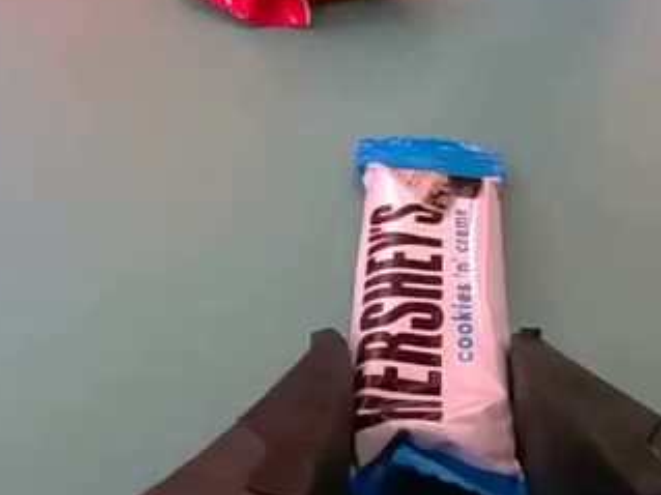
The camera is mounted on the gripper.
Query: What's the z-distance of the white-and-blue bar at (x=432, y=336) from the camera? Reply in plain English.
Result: About 9.8 cm.
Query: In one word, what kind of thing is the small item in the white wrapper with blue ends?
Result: Candy
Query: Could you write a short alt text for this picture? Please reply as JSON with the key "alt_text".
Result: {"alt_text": "A dark two-fingered gripper around a small wrapped Hershey's bar on a plain grey-green surface, with part of a red wrapper at the top edge."}
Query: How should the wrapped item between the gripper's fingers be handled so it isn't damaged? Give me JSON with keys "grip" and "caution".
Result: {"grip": "Hold it gently by its long sides", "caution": "Avoid squeezing hard, since it could break or the wrapper could tear"}
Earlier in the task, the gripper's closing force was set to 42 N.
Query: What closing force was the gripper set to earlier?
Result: It was set to 42 N.
